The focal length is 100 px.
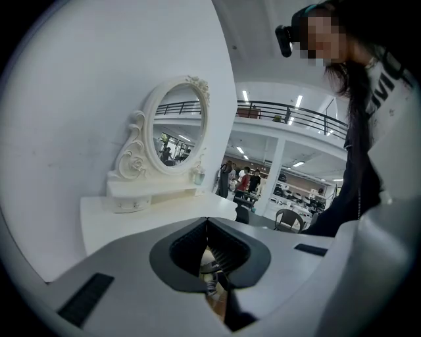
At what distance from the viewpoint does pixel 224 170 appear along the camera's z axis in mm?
1372

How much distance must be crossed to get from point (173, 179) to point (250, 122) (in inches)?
117.52

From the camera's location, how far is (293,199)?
2.361 m

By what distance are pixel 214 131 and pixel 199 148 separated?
267mm

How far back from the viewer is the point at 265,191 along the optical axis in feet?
8.215

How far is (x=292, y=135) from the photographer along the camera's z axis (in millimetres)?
2247

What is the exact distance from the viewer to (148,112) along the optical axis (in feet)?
1.222

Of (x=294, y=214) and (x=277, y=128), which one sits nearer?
(x=294, y=214)

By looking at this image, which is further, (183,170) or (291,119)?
(291,119)

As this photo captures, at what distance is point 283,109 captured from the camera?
102.27 inches

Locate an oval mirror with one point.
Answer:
(181, 128)

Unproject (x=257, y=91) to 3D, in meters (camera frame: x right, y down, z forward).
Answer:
(2.243, -3.575, 3.638)

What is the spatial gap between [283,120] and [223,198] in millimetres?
3427

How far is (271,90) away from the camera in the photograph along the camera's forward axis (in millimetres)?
3282

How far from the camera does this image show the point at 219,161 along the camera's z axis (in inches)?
52.38

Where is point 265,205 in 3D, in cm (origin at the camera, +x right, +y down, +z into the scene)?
(158.0, 102.7, 247.3)

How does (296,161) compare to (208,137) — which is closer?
(208,137)

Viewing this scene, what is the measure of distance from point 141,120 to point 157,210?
1.382 ft
